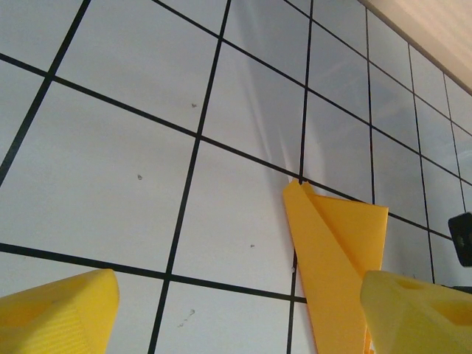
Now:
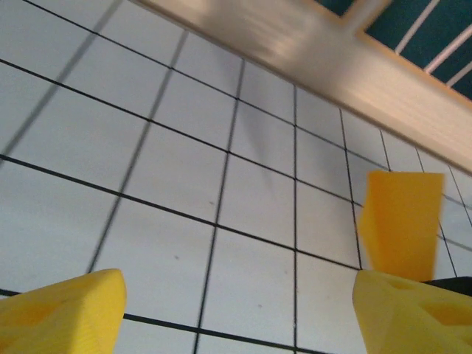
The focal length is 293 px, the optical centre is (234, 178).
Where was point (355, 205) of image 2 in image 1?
[374, 129]
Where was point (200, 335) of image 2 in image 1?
[170, 283]
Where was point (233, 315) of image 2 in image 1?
[218, 256]
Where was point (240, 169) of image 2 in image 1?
[237, 65]
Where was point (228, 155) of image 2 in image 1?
[219, 44]
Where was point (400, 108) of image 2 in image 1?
[439, 14]
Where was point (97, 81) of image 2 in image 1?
out of view
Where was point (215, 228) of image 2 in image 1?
[197, 140]
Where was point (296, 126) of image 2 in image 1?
[311, 20]
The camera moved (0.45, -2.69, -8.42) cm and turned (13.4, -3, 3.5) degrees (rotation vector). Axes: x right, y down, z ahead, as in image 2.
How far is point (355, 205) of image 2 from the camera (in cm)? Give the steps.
Same point in image 1: (374, 129)
Lens distortion: small
Without the rotation = (374, 129) rotated by (-13.4, 3, -3.5) degrees = (390, 189)
Parallax in x = 390 − 355 = 35 px
Pixels from centre = 390 − 234 = 156 px
Depth = (focal length × move right − pixels from centre × move ahead) ÷ parallax = (293 × 0.45 − 156 × (-8.42)) ÷ 35 = (131.85 − (-1313.52)) ÷ 35 = 1445.37 ÷ 35 = 41.3 cm
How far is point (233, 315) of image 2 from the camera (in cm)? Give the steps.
Same point in image 1: (218, 256)
Lens distortion: small
Without the rotation = (218, 256) rotated by (-13.4, 3, -3.5) degrees = (240, 336)
Parallax in y = 336 − 315 = 21 px
Pixels from centre = 336 − 178 = 158 px
Depth = (focal length × move down − pixels from centre × move ahead) ÷ parallax = (293 × (-2.69) − 158 × (-8.42)) ÷ 21 = (-788.17 − (-1330.36)) ÷ 21 = 542.19 ÷ 21 = 25.8 cm
